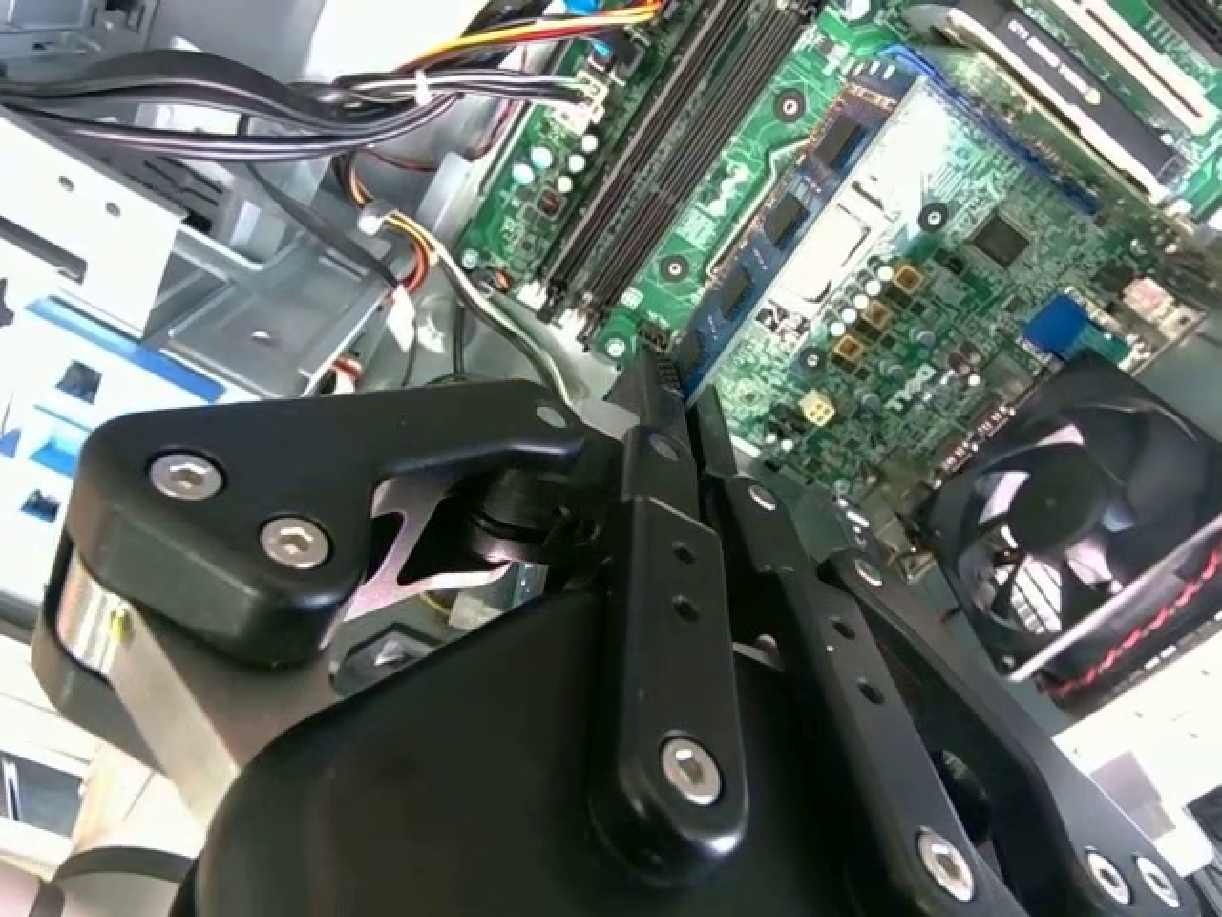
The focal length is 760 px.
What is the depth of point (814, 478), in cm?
36.7
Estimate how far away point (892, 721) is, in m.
0.083
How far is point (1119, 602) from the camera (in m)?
0.218
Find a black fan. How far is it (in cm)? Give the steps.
Pixel: (1096, 482)
Opposite edges: (955, 589), (1175, 415)
Span in pixels = sqrt((1175 - 955)^2 + (589 - 415)^2) = 280 px
Real span: about 9.1 cm
Distance = focal length * real span / span in pixels = 760 * 9.1 / 280 = 24.7 cm
